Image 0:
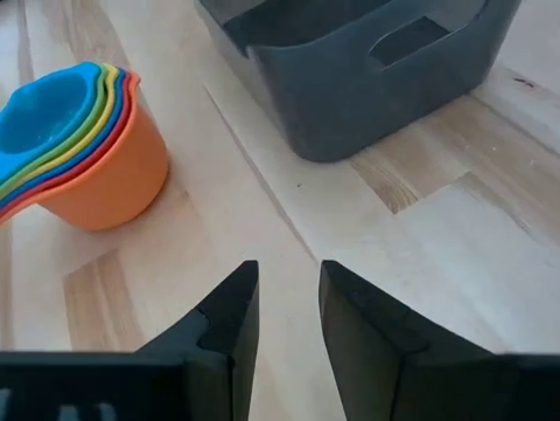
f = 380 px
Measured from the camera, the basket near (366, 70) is 0.165 m away.
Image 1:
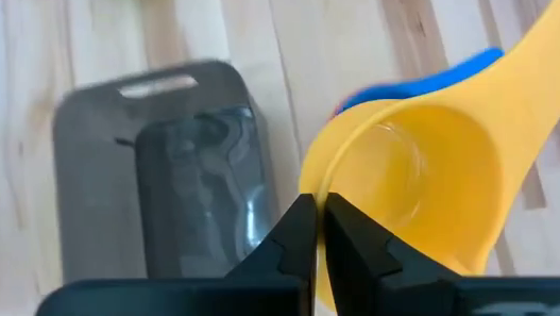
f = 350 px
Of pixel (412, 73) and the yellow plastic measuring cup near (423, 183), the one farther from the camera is pixel (412, 73).
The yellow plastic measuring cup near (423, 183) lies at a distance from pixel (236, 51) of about 0.218 m.
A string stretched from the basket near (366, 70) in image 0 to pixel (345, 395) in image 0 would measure 0.131 m.
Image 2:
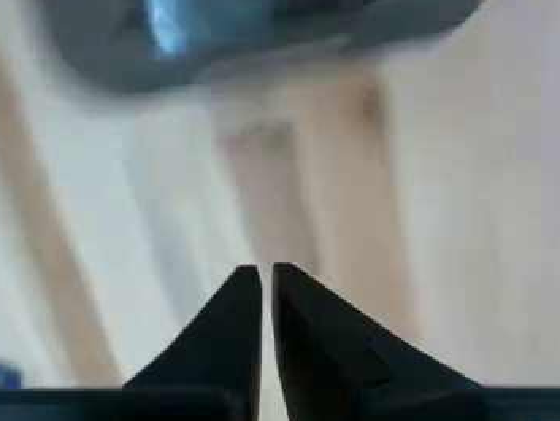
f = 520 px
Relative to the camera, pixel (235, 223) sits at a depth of 0.252 m.
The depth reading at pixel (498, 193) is 0.243 m.
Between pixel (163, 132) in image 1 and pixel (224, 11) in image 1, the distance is 0.123 m.
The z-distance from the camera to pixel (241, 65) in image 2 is 0.227 m.
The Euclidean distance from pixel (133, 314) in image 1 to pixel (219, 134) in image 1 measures 0.265 m.
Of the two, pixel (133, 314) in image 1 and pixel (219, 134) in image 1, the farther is pixel (219, 134) in image 1.
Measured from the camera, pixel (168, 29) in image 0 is 0.329 m away.
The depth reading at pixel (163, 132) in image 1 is 0.306 m.
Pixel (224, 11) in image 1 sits 0.311 m from the camera.
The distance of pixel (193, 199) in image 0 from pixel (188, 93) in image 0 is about 0.097 m.
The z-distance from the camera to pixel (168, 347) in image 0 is 0.059 m.
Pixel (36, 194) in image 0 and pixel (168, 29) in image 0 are 0.218 m apart.
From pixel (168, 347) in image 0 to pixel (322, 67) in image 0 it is 0.127 m.
